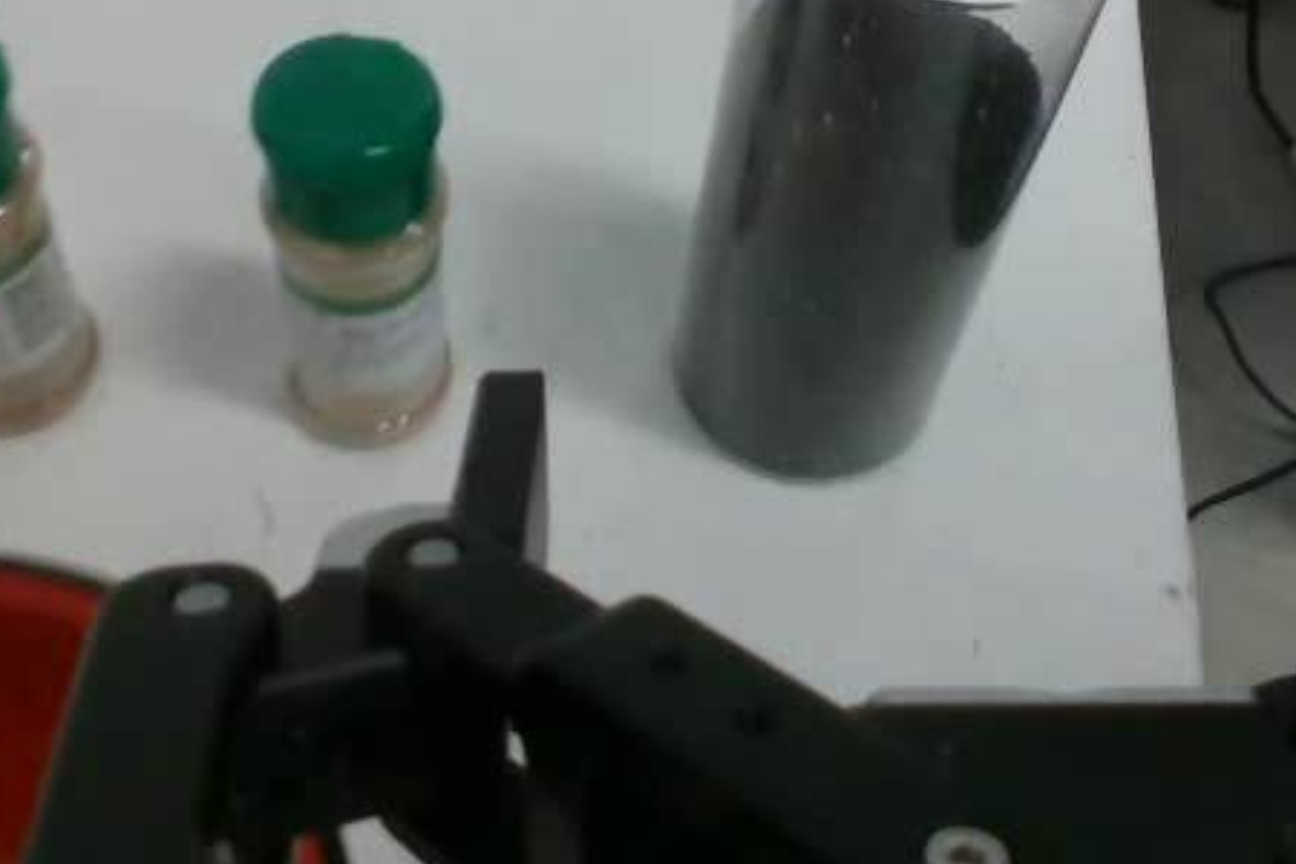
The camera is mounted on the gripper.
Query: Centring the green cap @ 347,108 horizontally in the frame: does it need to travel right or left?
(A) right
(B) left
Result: (A)
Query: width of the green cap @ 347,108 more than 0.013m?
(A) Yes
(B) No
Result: (A)
